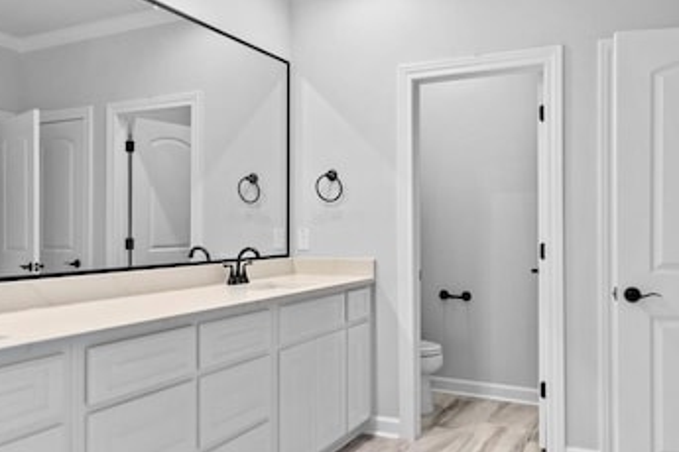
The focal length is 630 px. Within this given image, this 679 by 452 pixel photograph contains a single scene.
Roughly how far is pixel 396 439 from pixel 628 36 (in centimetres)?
231

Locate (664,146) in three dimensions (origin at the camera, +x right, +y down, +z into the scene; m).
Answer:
(1.34, -0.33, 2.62)

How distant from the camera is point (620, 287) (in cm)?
268

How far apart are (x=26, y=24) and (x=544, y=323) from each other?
8.61 feet

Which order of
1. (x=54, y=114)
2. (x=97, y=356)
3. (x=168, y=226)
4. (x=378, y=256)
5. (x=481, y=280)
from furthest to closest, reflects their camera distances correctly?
(x=481, y=280), (x=378, y=256), (x=168, y=226), (x=54, y=114), (x=97, y=356)

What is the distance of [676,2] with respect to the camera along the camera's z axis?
2874mm

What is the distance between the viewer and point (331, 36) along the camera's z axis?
3.63 metres

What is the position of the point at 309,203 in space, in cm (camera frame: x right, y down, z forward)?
(-17, -13, 370)

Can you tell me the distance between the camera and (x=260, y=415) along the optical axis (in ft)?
8.30

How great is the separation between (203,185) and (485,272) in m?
2.05

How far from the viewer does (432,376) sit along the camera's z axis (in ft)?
14.5

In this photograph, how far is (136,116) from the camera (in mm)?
2688

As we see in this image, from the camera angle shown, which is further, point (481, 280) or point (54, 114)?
point (481, 280)

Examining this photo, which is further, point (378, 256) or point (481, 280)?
point (481, 280)

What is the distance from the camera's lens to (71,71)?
2376mm

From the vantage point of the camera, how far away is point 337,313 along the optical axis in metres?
3.16

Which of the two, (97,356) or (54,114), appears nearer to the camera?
(97,356)

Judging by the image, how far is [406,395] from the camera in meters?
3.48

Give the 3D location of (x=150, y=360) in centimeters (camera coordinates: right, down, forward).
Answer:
(-59, 42, 198)

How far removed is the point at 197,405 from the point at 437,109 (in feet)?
9.39

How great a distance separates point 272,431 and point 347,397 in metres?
0.70

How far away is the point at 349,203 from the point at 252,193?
21.8 inches

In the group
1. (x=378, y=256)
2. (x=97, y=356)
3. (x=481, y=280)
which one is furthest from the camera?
(x=481, y=280)
